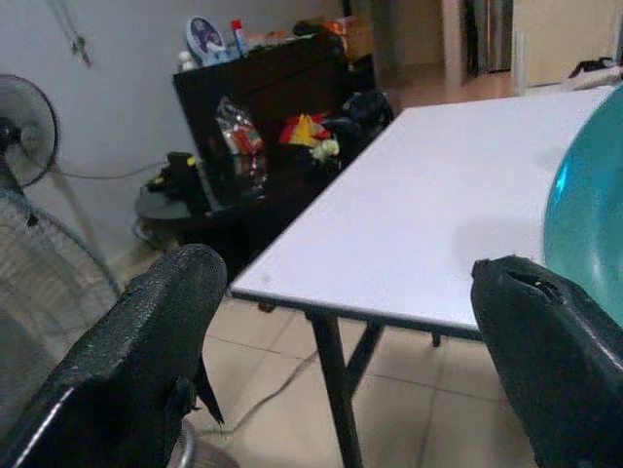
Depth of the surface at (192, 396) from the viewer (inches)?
The surface at (192, 396) appears at a camera distance of 3.0 in.

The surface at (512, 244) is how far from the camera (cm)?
The surface at (512, 244) lies at roughly 38.3 cm from the camera.

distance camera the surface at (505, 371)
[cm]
Seen from the camera, the surface at (505, 371) lies at a depth of 8.5 cm.

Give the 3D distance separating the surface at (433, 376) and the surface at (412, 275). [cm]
The segment joining the surface at (433, 376) and the surface at (412, 275) has a length of 72.4 cm.

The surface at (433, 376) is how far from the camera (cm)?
In this image, the depth of the surface at (433, 376) is roughly 99.9 cm.

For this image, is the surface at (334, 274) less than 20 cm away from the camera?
No

